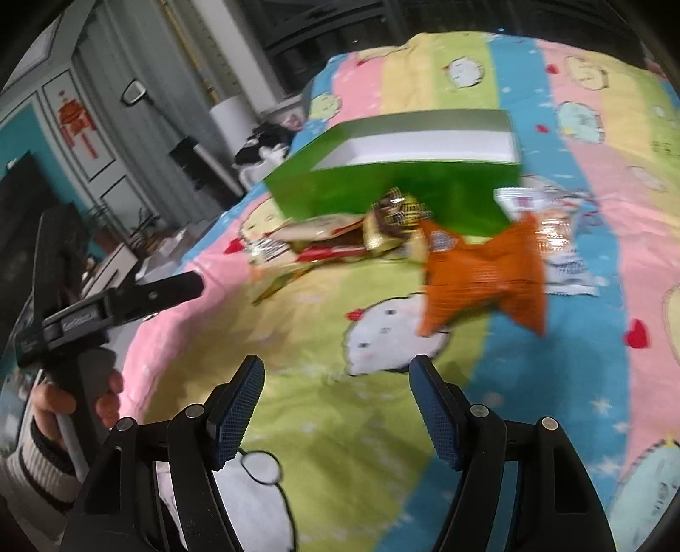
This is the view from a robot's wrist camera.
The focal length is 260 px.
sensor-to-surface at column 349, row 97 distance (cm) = 47.0
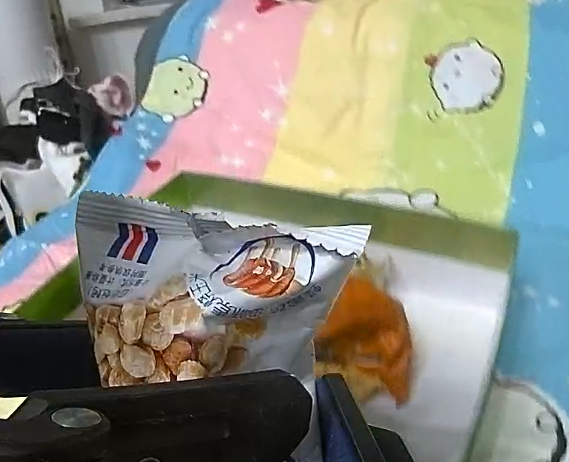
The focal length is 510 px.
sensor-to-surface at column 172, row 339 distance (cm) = 9.1
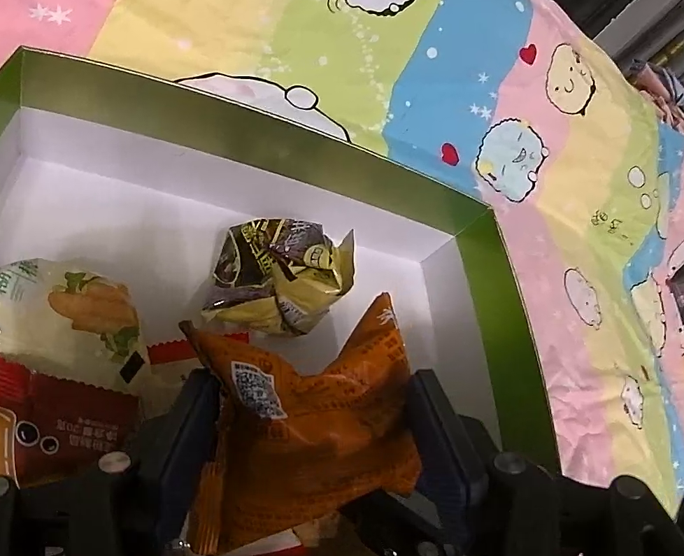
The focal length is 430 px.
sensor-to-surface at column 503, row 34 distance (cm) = 36.9
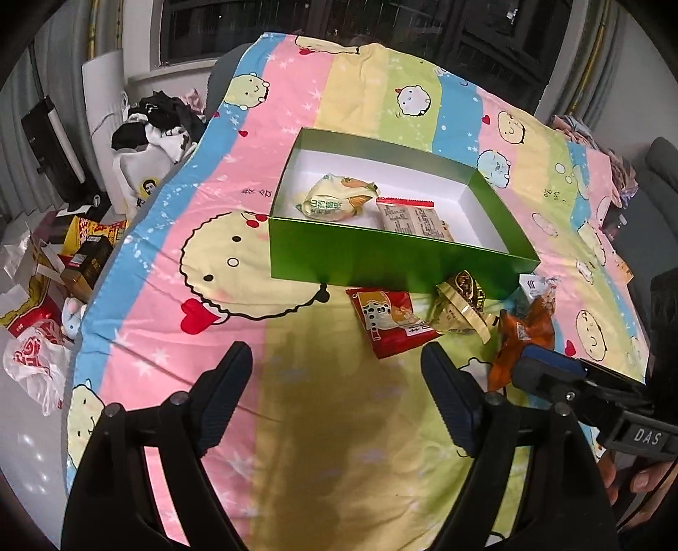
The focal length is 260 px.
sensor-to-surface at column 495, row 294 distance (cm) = 25.4
